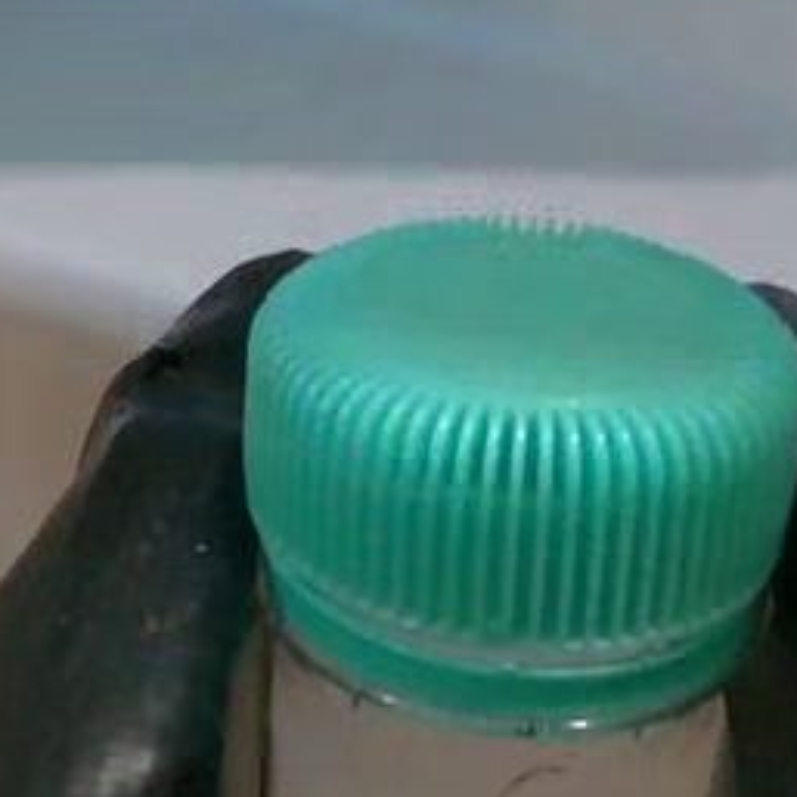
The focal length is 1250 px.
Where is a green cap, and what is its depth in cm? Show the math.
Position in the image: (522, 432)
Opposite edges: (247, 462), (792, 489)
Apparent size = √((792 - 247)² + (489 - 462)²) = 546 px
Real size ≈ 2.8 cm
Depth = focal length · real size / apparent size = 1250 · 2.8 / 546 = 6.4 cm
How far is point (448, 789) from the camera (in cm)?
6.8
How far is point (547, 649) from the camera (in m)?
0.063
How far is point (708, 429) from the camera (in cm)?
6.1
